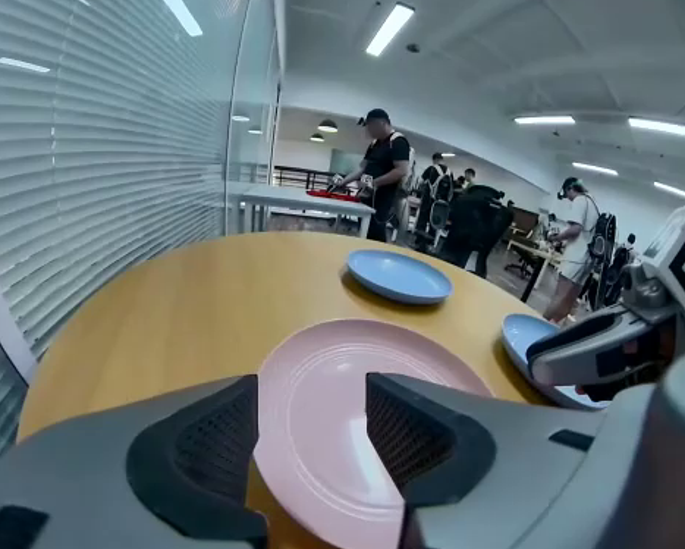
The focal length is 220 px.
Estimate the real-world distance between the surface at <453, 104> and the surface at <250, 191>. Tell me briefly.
~534 cm
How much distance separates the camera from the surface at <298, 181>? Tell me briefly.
Its depth is about 481 cm.
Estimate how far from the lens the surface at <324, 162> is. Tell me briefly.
Around 514 cm.
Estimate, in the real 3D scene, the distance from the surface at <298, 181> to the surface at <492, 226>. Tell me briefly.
Around 429 cm.
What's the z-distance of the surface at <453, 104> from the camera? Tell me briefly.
The surface at <453, 104> sits about 422 cm away.
